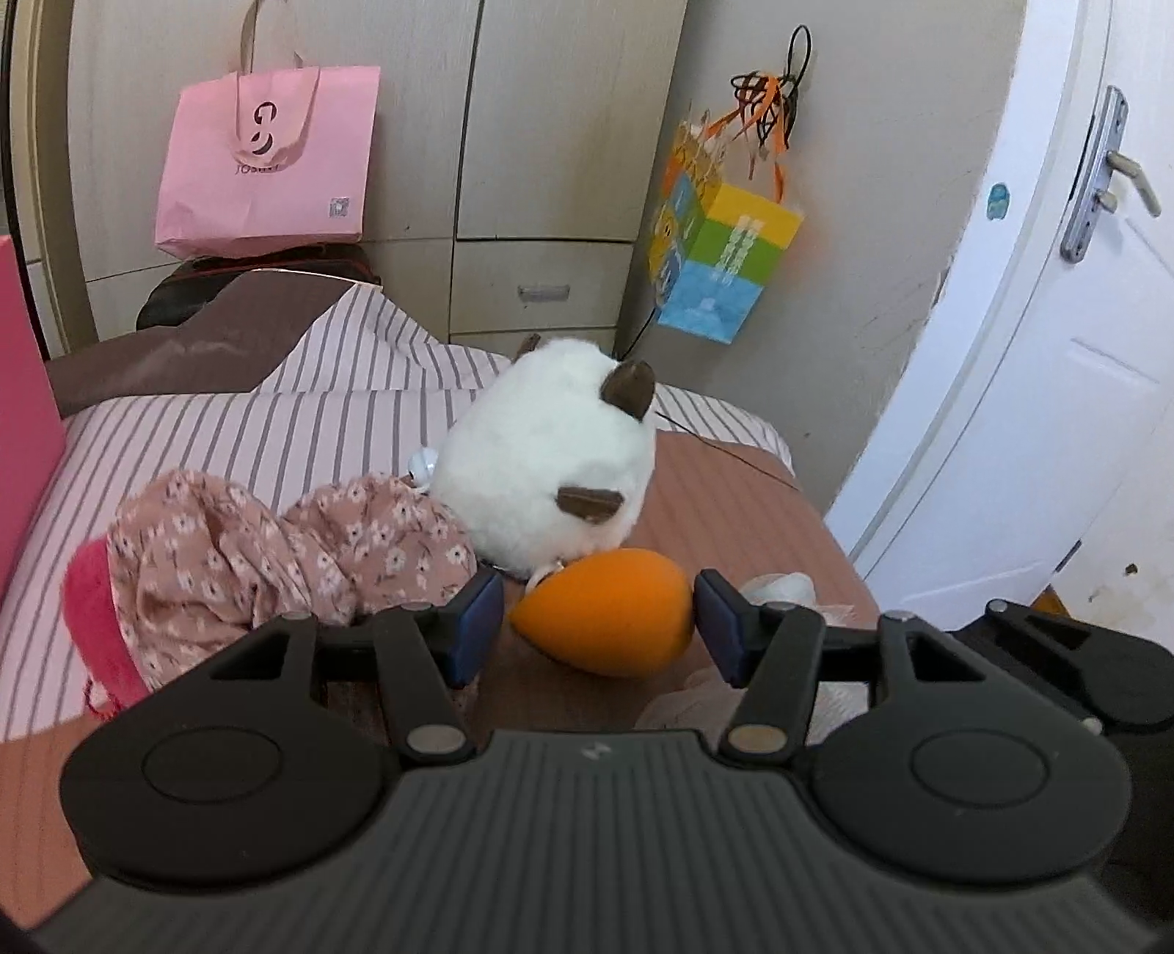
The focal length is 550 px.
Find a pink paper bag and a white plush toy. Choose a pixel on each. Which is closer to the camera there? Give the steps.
Pink paper bag: at (268, 158), depth ≈ 56.2 cm
White plush toy: at (546, 467), depth ≈ 15.8 cm
Comparison: 15.8 < 56.2
Closer: white plush toy
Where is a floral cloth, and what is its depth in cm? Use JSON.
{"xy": [293, 558], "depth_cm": 11.9}
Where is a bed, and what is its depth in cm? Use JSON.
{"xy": [733, 506], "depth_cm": 24.4}
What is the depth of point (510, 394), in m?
0.17
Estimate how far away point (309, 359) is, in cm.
31.8
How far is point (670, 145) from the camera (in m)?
0.86
